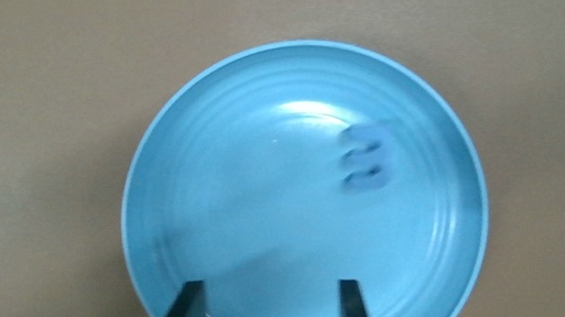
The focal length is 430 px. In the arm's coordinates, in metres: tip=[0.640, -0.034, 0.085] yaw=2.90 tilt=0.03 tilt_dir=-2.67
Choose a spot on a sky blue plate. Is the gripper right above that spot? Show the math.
Sky blue plate: at (242, 208)
Where the gripper would land: (276, 232)
Offset right in the image ≈ -0.019 m
Offset up in the image ≈ 0.015 m
Image right, in the arm's axes = (cos(yaw), sin(yaw)) = (cos(2.90), sin(2.90)) = (-0.971, 0.239)
Image up, in the arm's axes = (-sin(yaw), cos(yaw)) = (-0.239, -0.971)
Move = offset right * image right + offset up * image up = -0.019 * (-0.971, 0.239) + 0.015 * (-0.239, -0.971) = (0.015, -0.019) m
Goal = tip + move = (0.640, -0.034) + (0.015, -0.019) = (0.655, -0.053) m
Distance to move = sqrt(0.015^2 + (-0.019)^2) = 0.024 m
Lined up (within 0.02 m)? 0.024 >= 0.02, so no
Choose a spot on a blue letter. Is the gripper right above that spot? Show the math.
Blue letter: at (365, 157)
Where the gripper would land: (276, 232)
Offset right in the image ≈ 0.051 m
Offset up in the image ≈ 0.043 m
Image right, in the arm's axes = (cos(yaw), sin(yaw)) = (cos(2.90), sin(2.90)) = (-0.971, 0.239)
Image up, in the arm's axes = (-sin(yaw), cos(yaw)) = (-0.239, -0.971)
Move = offset right * image right + offset up * image up = 0.051 * (-0.971, 0.239) + 0.043 * (-0.239, -0.971) = (-0.060, -0.030) m
Goal = tip + move = (0.640, -0.034) + (-0.060, -0.030) = (0.580, -0.064) m
Distance to move = sqrt((-0.060)^2 + (-0.030)^2) = 0.067 m
Lined up (within 0.02 m)? 0.067 >= 0.02, so no
